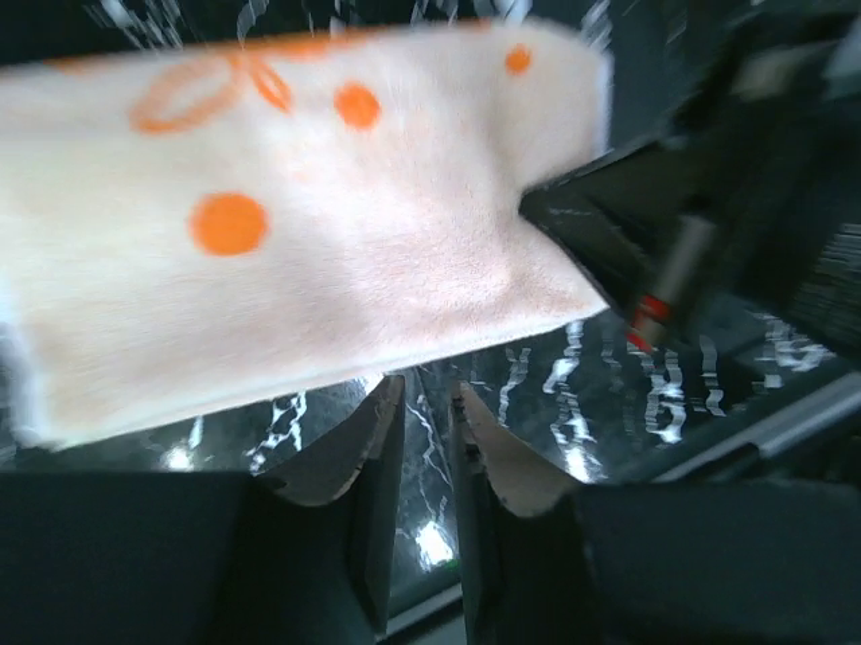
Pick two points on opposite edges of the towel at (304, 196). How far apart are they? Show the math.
Real size ≈ 14.1 cm
Opposite edges: (288, 38), (323, 384)
Apparent size = √((323 − 288)² + (384 − 38)²) = 348 px
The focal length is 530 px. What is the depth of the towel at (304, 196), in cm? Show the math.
Distance = focal length × real size ÷ apparent size = 530 × 14.1 ÷ 348 = 21.5 cm
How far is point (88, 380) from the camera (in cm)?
20.1
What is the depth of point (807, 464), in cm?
35.7
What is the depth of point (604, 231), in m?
0.205
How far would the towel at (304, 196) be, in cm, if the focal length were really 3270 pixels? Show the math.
Distance = focal length × real size ÷ apparent size = 3270 × 14.1 ÷ 348 = 132.5 cm
